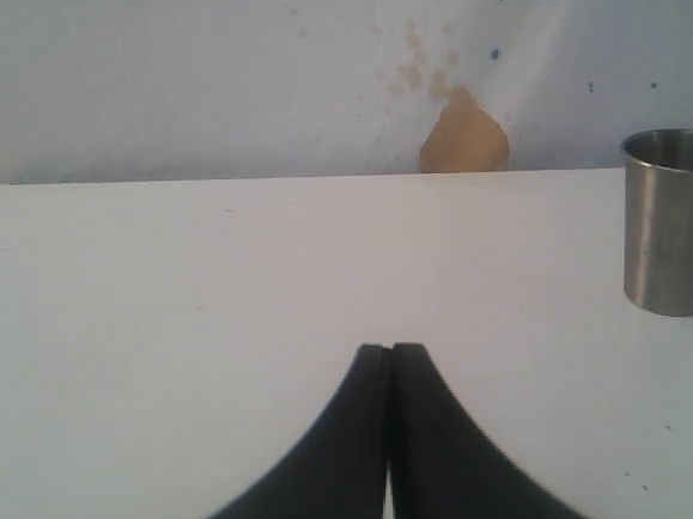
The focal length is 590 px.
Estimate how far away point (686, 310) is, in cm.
43.9
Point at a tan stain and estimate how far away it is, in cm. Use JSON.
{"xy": [463, 140], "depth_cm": 78.6}
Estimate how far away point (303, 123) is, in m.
0.79
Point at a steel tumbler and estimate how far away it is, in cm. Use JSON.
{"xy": [685, 221], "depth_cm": 39.7}
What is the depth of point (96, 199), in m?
0.76
